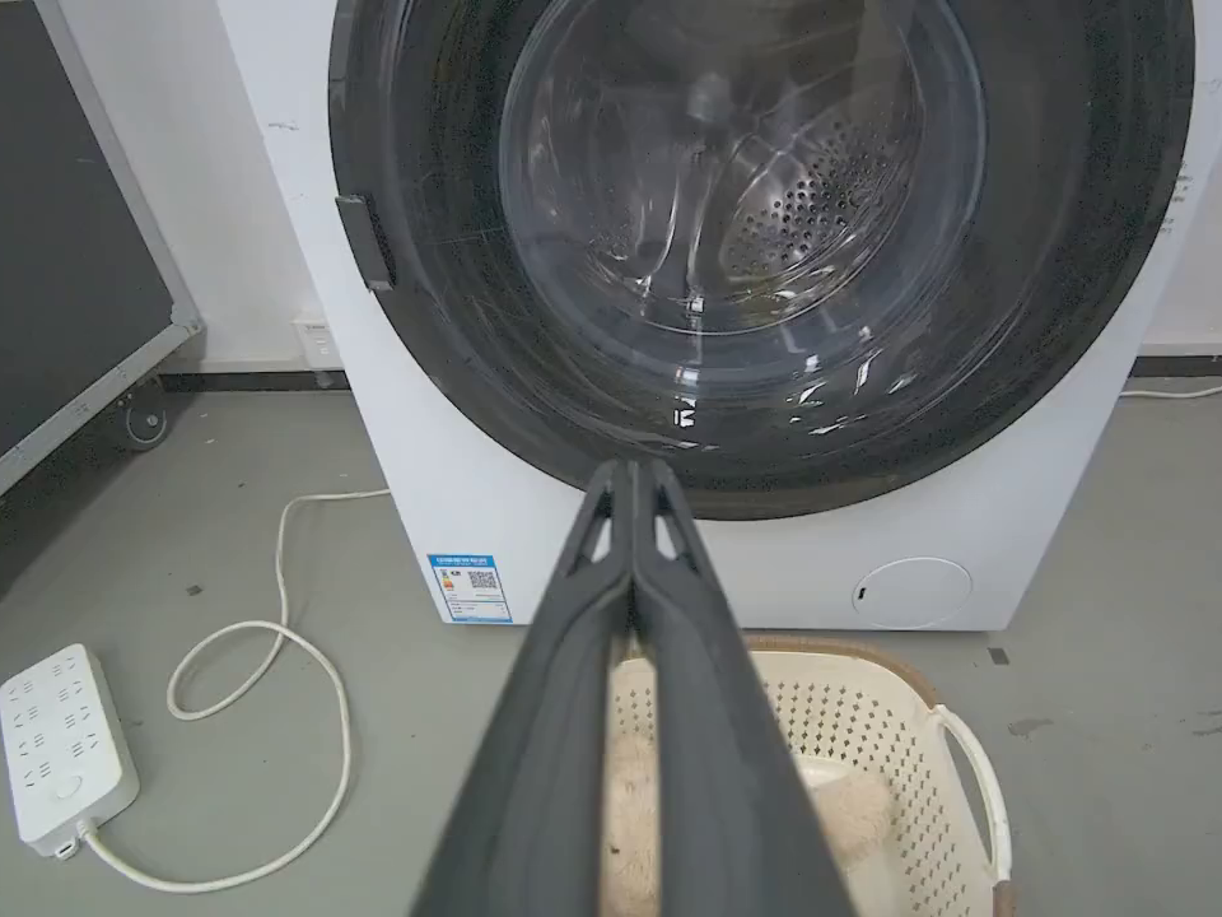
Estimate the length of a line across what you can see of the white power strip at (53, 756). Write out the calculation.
True size ≈ 11.5 cm
Edges: (9, 771), (121, 734)
Size in the image = √((121 − 9)² + (771 − 734)²) = 118 px
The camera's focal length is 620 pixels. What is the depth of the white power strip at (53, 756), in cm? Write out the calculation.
Distance from the camera = focal length × true size / size in the image = 620 × 11.5 / 118 = 60.4 cm
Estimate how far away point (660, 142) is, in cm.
42.1
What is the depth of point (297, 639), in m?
0.723
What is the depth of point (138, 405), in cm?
105.3
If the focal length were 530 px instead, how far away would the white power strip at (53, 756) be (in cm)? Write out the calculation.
Distance from the camera = focal length × true size / size in the image = 530 × 11.5 / 118 = 51.7 cm
